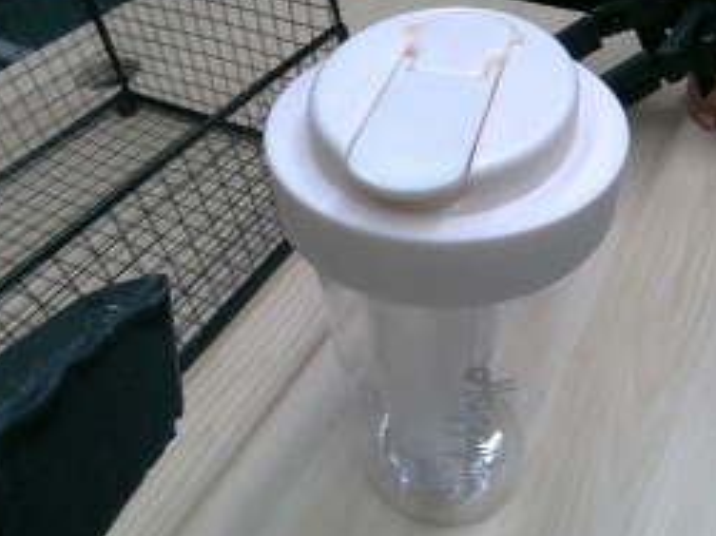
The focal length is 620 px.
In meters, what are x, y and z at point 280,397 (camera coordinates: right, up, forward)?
(-0.035, -0.060, 0.295)

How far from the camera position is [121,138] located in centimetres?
44.8

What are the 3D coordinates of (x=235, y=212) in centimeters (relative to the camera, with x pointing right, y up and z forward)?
(-7.3, 3.4, 38.4)

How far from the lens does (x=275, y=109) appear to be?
15.1 centimetres

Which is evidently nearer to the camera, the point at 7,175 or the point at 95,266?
the point at 95,266

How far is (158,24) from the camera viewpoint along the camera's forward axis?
0.56 metres

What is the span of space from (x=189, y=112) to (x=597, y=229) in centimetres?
37.9

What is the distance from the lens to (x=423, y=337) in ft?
0.49

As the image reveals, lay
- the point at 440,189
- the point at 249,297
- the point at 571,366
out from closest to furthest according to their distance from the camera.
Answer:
the point at 440,189
the point at 571,366
the point at 249,297

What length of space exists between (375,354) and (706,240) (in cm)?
24.8

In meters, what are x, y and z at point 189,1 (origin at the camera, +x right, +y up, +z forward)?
(-0.158, 0.253, 0.600)

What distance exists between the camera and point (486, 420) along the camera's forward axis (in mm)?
181

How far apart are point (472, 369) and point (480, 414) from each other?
2.5 centimetres

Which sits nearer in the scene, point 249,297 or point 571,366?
point 571,366

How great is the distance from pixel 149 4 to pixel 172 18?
46 millimetres

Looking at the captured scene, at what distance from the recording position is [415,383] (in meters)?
0.17

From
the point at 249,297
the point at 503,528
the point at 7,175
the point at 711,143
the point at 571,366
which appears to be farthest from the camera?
the point at 7,175

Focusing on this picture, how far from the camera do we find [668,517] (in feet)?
0.76

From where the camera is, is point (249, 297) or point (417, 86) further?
point (249, 297)

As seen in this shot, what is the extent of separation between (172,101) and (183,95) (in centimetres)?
1.0

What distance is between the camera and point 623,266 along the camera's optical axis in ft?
1.05

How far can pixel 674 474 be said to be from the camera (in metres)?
0.24

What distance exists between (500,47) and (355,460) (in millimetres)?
188
